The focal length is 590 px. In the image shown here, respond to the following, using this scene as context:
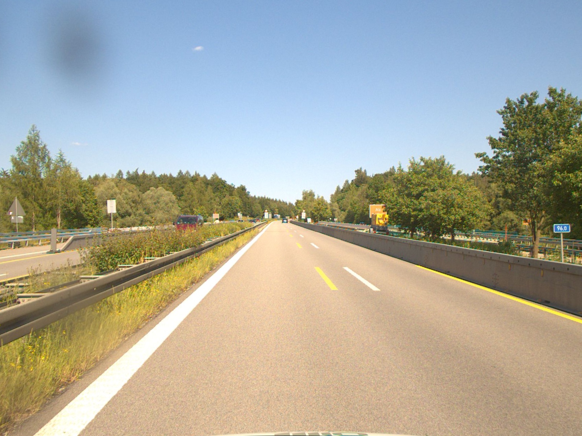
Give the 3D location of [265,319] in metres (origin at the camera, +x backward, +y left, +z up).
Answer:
(-8.93, 0.39, -1.47)

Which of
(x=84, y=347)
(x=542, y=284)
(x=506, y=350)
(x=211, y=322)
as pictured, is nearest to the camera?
(x=84, y=347)

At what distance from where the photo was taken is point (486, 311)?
975 centimetres

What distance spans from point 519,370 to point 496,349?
931mm

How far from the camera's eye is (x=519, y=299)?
440 inches

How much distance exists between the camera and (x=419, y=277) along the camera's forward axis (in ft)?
50.8

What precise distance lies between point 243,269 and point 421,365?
11.5m

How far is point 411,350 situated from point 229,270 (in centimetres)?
1081

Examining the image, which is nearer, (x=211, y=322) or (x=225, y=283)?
(x=211, y=322)

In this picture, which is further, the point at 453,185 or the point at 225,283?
the point at 453,185

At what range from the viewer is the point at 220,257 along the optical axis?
69.0ft

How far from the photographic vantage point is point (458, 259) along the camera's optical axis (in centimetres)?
1618

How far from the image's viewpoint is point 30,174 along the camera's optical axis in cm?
5694

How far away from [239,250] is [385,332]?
19140mm

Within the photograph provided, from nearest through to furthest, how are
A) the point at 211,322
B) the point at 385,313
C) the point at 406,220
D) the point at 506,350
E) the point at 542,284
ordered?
the point at 506,350 < the point at 211,322 < the point at 385,313 < the point at 542,284 < the point at 406,220

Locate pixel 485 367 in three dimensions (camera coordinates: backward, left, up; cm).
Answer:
(-612, -202, -149)

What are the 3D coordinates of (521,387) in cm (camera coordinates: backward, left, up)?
(-533, -208, -147)

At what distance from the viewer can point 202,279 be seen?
1459cm

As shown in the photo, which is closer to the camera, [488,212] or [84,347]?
[84,347]

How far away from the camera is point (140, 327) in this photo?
814 centimetres

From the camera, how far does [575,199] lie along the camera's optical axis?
2042 centimetres

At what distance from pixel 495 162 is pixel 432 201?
1629 centimetres

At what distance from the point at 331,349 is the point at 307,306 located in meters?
3.17
